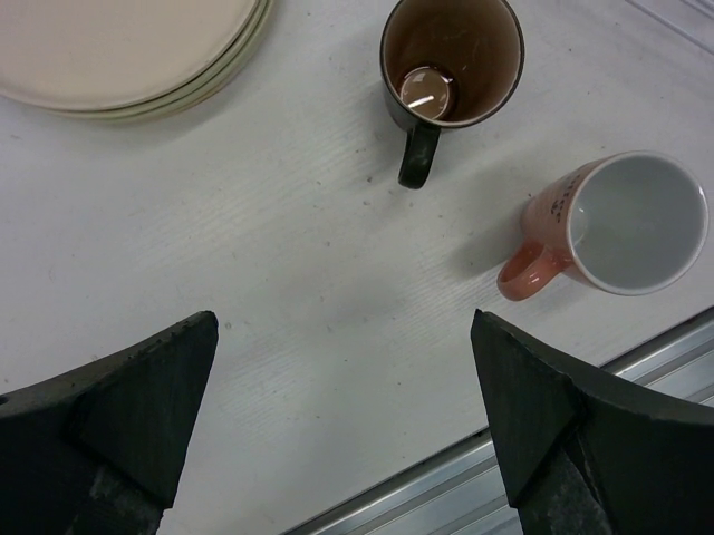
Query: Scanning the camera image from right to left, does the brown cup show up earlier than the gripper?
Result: yes
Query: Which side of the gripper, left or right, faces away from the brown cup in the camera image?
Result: left
